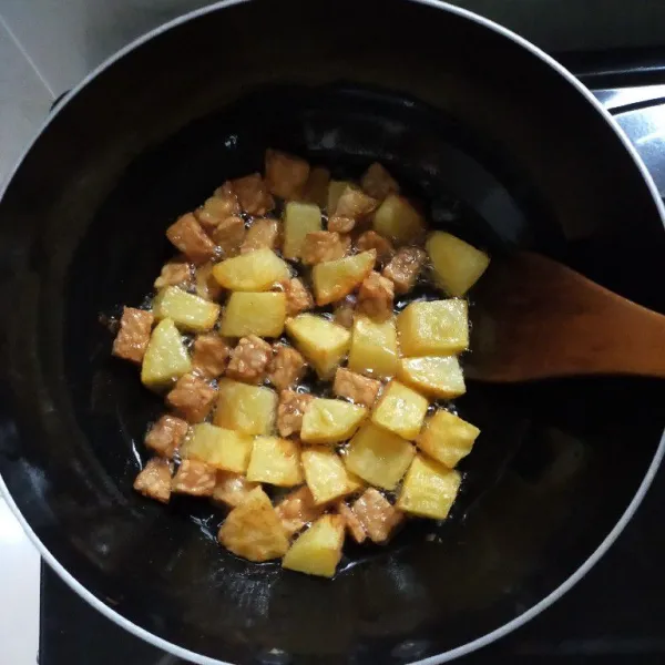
[INFO] the browned tempeh cube near x=133, y=334 longest visible dimension: 0.02 m.
[INFO] the diced potato near x=252, y=270 → the browned tempeh cube near x=133, y=334 length: 0.06 m.
[INFO] the diced potato near x=252, y=270 tip-to-tip length: 0.03 m.
[INFO] the fried potato cube near x=254, y=529 observed depth: 0.45 m.
